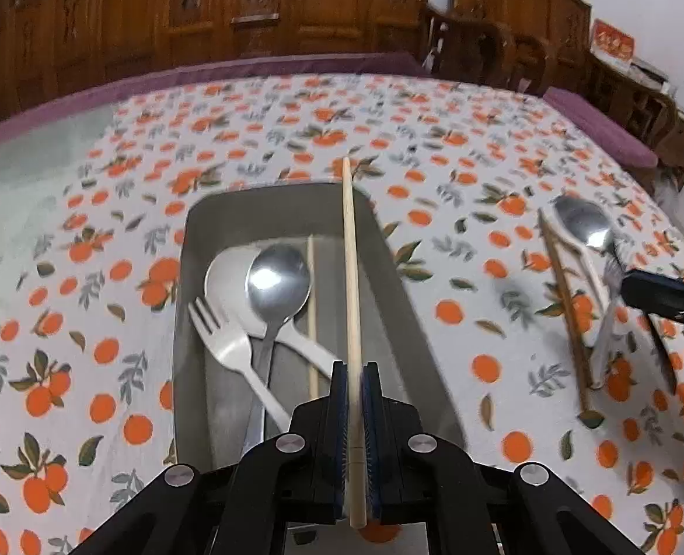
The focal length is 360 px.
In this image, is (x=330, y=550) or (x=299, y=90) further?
(x=299, y=90)

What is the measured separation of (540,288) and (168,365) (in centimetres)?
28.7

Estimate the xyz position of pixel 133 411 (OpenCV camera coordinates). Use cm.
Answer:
(-12.8, 8.1, 18.1)

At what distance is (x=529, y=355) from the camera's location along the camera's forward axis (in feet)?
0.736

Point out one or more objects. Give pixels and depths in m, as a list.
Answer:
- metal tray (389, 305): 0.218 m
- pale chopstick (351, 260): 0.164 m

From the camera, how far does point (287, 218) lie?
26.3 cm

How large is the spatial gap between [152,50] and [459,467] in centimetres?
136.7

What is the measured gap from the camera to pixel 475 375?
0.703 feet

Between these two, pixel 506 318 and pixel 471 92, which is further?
pixel 471 92

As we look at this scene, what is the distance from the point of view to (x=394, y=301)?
20.8cm

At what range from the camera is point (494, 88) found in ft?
2.072

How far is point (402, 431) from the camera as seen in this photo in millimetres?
84

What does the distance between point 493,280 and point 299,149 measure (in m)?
0.248

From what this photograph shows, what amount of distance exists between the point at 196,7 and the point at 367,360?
1267mm

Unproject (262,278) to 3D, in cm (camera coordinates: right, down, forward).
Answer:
(-4.9, 0.0, 21.7)

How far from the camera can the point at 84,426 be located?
0.554ft

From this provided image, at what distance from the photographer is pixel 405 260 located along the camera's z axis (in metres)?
0.277

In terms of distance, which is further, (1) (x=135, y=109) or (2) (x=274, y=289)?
(1) (x=135, y=109)
